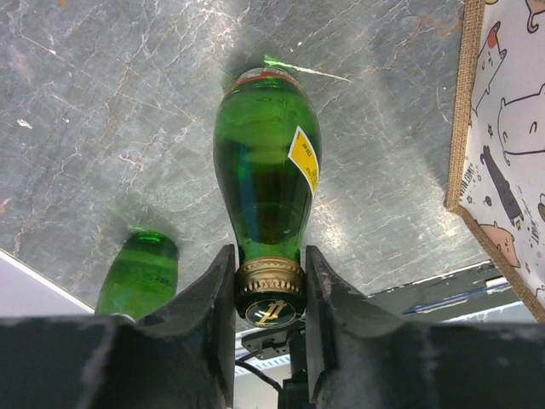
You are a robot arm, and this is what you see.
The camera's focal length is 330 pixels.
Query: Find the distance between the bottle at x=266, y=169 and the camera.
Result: 6 in
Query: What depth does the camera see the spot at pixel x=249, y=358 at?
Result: 21 in
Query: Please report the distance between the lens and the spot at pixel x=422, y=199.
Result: 13 in
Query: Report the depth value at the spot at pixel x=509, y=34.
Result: 8 in
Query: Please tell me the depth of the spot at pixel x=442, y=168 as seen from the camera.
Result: 12 in
